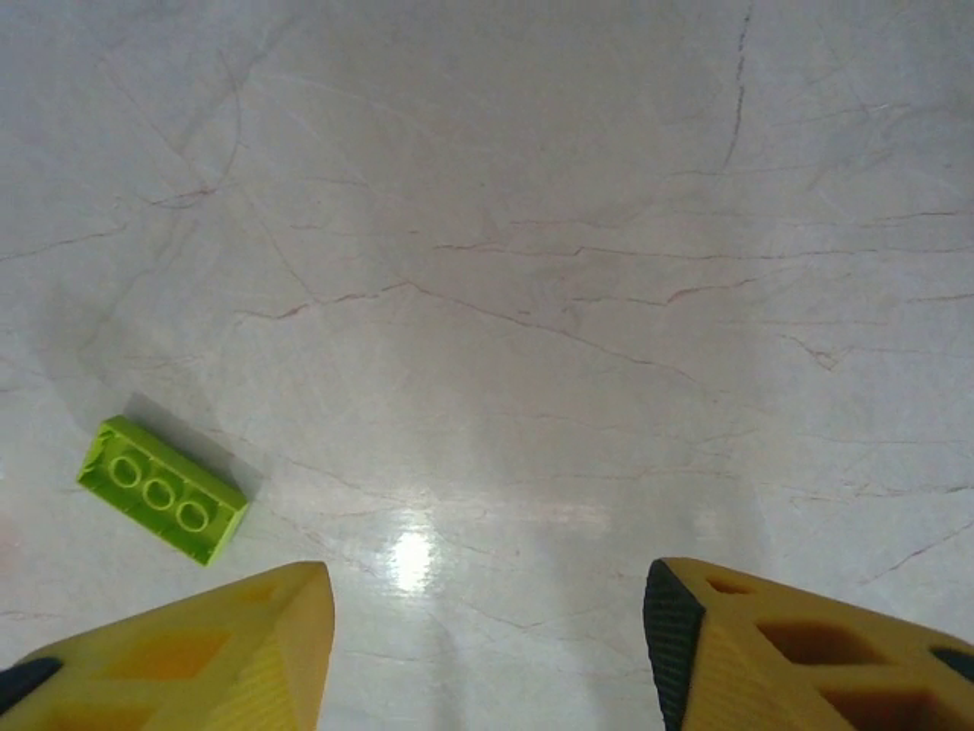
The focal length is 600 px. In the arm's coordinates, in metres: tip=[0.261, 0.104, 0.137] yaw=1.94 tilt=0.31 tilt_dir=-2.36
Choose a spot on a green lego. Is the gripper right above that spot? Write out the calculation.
Green lego: pixel (162, 491)
Going straight down, the gripper lands at: (533, 404)
Gap right in the picture ≈ -0.150 m
Gap up in the picture ≈ -0.038 m
Picture right, in the arm's axes = (cos(yaw), sin(yaw)) = (cos(1.94), sin(1.94)) = (-0.361, 0.933)
Picture up, in the arm's axes = (-sin(yaw), cos(yaw)) = (-0.933, -0.361)
Move = gap right × picture right + gap up × picture up = -0.150 × (-0.361, 0.933) + (-0.038) × (-0.933, -0.361) = (0.090, -0.126) m
Target = tip + move = (0.261, 0.104) + (0.090, -0.126) = (0.351, -0.022) m
Distance to move = √(0.090² + (-0.126)²) = 0.155 m
Lined up (within 0.02 m)? 0.155 ≥ 0.02, so no
